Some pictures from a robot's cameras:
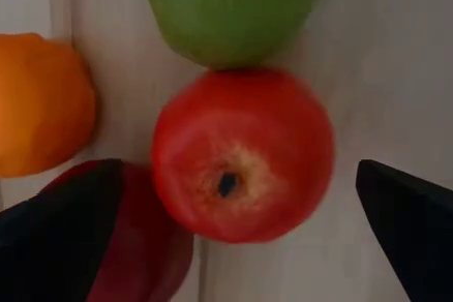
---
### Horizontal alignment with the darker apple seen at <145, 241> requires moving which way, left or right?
left

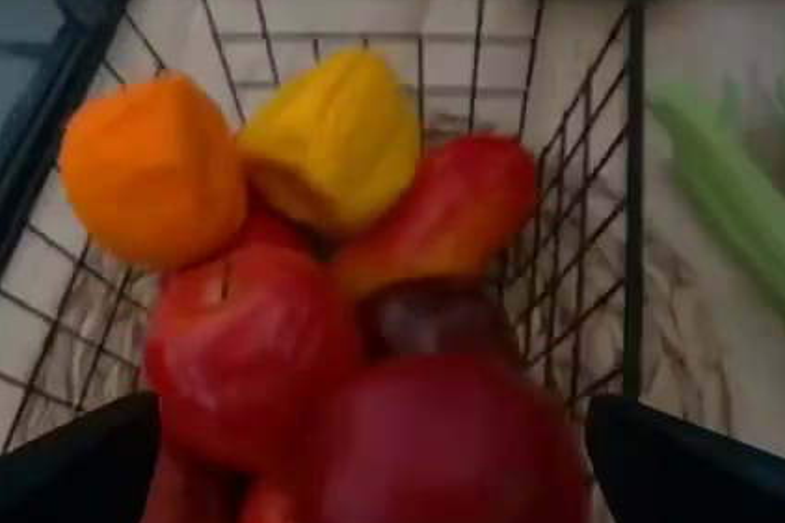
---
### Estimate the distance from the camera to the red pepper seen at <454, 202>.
27.3 cm

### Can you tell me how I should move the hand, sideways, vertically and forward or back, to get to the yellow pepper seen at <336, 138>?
left: 0.8 cm, up: 4.1 cm, forward: 16.5 cm

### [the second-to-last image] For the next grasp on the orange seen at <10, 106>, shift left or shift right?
left

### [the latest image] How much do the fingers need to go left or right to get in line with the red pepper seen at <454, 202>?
right: 4.6 cm

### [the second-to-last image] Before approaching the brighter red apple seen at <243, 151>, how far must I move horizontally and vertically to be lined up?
left: 0.1 cm, up: 0.8 cm

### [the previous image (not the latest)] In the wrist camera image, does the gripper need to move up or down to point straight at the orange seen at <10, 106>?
up

